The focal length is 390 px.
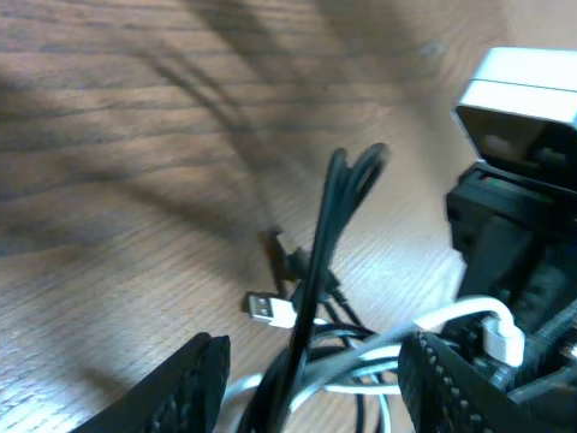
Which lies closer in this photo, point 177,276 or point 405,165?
point 177,276

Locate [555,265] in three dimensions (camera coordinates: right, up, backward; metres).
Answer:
(0.092, -0.017, -0.127)

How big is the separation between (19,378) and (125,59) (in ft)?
0.41

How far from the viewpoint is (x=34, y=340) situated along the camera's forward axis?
5.26 inches

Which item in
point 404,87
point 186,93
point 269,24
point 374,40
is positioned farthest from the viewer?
point 404,87

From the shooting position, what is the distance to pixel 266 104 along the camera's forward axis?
227 millimetres

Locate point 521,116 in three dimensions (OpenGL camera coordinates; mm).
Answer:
(64, 28, -103)

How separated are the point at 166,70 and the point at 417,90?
0.30 m

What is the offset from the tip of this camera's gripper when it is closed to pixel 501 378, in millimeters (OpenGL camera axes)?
(62, -18, -24)

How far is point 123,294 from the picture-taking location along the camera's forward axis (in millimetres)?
156

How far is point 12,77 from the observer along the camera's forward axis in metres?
0.14

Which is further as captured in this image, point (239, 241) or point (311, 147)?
point (311, 147)

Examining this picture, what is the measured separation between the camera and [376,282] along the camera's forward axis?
29.8 centimetres

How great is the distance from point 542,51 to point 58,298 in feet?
0.56

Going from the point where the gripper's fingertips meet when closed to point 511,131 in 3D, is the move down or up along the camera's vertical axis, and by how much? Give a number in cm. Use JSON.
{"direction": "up", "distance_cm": 5.9}

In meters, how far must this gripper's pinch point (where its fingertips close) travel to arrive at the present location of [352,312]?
0.18

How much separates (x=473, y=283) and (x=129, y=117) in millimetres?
151

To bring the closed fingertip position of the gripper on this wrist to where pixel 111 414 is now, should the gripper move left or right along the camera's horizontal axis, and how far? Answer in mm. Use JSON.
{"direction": "left", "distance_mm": 32}

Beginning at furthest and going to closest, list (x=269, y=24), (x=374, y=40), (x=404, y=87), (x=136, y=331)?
(x=404, y=87), (x=374, y=40), (x=269, y=24), (x=136, y=331)

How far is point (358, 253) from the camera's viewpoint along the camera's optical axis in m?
0.28

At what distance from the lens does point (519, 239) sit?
0.14m

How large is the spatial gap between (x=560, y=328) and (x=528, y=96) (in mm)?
78

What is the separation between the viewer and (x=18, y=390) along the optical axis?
5.08 inches

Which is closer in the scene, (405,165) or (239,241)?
(239,241)

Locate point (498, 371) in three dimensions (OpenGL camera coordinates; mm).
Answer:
(67, -50, -120)

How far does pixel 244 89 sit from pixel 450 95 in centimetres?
36.0

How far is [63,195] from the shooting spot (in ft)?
0.47
